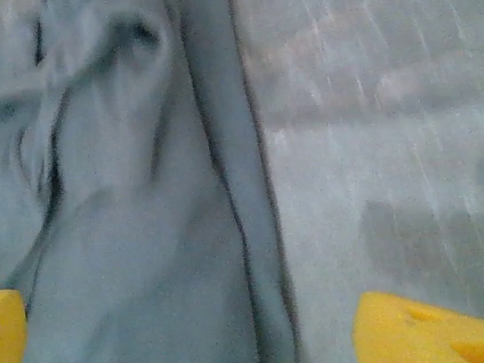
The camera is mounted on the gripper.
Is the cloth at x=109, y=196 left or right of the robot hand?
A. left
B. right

A

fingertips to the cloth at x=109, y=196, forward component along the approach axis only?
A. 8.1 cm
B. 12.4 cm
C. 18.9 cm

B

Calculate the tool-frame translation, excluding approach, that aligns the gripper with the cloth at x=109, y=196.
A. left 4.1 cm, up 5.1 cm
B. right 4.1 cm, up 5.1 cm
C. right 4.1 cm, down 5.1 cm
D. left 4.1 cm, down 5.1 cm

D

